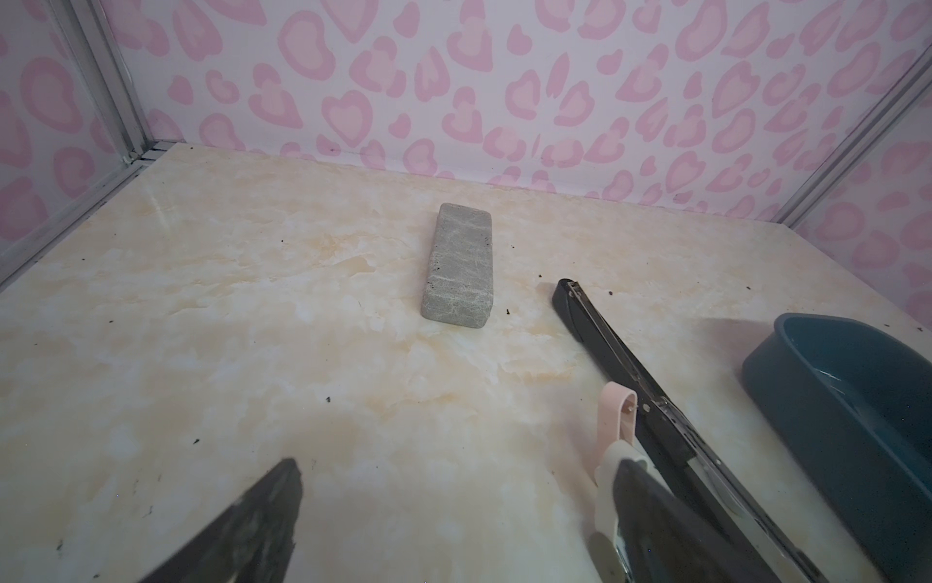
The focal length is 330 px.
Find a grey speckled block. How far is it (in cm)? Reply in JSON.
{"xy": [457, 290], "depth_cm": 30.4}
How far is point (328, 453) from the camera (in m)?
0.221
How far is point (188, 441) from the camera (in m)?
0.211
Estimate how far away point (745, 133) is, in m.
0.582
